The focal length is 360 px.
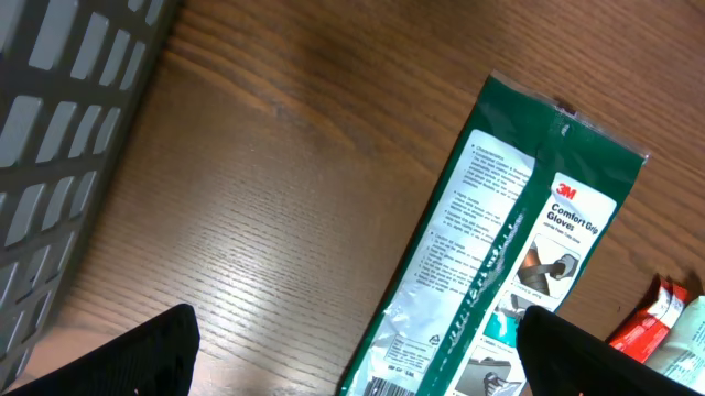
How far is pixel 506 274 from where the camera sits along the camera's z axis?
261mm

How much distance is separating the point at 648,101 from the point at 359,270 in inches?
10.01

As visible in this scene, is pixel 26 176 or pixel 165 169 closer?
pixel 26 176

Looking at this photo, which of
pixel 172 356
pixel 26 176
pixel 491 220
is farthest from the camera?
pixel 491 220

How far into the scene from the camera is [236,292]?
0.254 metres

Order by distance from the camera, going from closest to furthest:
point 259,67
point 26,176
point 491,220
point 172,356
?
point 172,356, point 26,176, point 259,67, point 491,220

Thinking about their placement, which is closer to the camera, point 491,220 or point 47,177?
point 47,177

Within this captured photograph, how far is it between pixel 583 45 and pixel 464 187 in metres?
0.137

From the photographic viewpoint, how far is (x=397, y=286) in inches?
10.17

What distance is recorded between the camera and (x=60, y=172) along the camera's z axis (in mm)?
154

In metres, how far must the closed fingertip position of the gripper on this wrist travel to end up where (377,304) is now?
0.178

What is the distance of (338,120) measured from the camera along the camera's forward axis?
0.246m

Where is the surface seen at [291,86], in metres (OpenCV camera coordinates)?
(-0.043, -0.076, 0.239)

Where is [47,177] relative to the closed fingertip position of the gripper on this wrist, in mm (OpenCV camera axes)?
(-127, -43, 52)

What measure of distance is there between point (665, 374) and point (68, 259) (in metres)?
0.432

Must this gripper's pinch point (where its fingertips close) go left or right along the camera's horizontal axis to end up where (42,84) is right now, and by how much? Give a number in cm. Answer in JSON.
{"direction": "left", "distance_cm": 10.7}

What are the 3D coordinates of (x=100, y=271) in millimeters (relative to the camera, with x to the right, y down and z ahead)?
(-174, 49, 241)

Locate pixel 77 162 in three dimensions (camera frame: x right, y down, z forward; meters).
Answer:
(-0.132, -0.018, 0.168)

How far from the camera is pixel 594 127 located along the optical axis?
0.870ft

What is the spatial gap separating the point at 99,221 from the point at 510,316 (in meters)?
0.297

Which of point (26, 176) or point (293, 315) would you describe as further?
point (293, 315)

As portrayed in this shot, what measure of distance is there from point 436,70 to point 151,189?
8.29 inches

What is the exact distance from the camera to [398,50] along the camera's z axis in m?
0.244

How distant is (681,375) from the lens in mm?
276

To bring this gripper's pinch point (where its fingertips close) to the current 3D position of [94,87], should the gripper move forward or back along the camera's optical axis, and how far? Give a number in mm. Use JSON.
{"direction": "forward", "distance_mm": 61}

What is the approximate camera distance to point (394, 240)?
262 millimetres

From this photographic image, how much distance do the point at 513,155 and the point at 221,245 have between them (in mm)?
215
